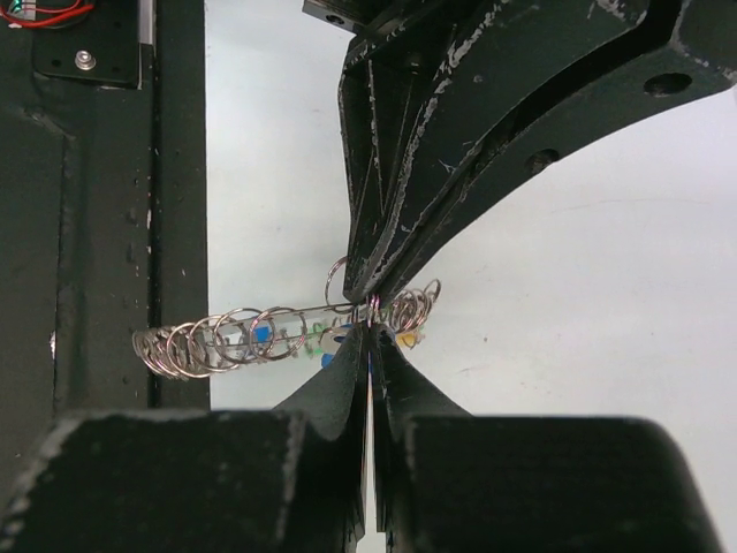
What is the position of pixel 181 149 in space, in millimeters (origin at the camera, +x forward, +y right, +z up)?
(370, -159, 108)

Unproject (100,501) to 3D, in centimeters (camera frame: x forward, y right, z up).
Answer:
(3.1, -1.9, -1.5)

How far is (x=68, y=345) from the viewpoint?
315mm

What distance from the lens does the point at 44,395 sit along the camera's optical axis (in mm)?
304

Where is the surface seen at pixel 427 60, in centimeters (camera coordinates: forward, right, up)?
(12.1, 1.5, 5.9)

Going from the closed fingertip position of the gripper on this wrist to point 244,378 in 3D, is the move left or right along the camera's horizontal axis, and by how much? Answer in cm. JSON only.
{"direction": "left", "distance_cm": 10.0}

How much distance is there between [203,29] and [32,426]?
343 mm

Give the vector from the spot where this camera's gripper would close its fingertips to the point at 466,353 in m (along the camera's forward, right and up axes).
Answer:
(0.269, 0.088, -0.051)

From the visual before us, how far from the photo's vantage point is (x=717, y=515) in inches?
18.71

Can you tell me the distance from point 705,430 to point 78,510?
24.49 inches

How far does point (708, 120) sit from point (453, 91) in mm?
680

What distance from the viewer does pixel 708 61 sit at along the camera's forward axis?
0.09m

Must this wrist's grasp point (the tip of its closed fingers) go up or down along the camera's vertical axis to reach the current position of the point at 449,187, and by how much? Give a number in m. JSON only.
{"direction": "up", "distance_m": 0.043}

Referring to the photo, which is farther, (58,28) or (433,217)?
(58,28)

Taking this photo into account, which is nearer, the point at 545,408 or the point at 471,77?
the point at 471,77

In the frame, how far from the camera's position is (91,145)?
34.3 cm

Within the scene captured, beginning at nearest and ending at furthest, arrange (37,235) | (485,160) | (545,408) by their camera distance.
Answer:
(485,160)
(37,235)
(545,408)

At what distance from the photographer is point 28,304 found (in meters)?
0.31

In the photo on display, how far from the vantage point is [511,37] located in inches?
3.37

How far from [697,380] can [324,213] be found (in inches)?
17.97

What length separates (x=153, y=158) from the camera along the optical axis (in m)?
0.36

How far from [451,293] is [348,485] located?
380 millimetres

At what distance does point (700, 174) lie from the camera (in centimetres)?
57.1

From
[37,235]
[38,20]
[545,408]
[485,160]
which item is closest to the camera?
[485,160]

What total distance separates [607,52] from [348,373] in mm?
85

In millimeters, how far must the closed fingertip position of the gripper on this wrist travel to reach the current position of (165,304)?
252
